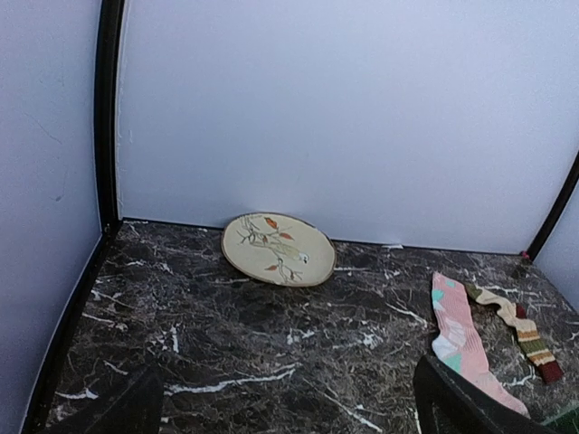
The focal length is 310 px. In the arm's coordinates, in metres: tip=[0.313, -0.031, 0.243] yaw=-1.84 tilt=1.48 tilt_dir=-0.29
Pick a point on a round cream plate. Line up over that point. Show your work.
Round cream plate: at (279, 249)
Where the gripper would land: below the picture
Gap right in the picture ≈ 0.036 m
Gap up in the picture ≈ 0.387 m
Picture right, in the arm's axes = (cos(yaw), sin(yaw)) = (cos(-1.84), sin(-1.84)) = (-0.266, -0.964)
Picture up, in the arm's axes = (-sin(yaw), cos(yaw)) = (0.964, -0.266)
Move = gap right × picture right + gap up × picture up = 0.036 × (-0.266, -0.964) + 0.387 × (0.964, -0.266) = (0.363, -0.138) m
Target = tip + move = (0.313, -0.031) + (0.363, -0.138) = (0.676, -0.169) m
Distance to move = √(0.363² + (-0.138)²) = 0.388 m
Lined up before moving (within 0.02 m)? 0.388 ≥ 0.02, so no
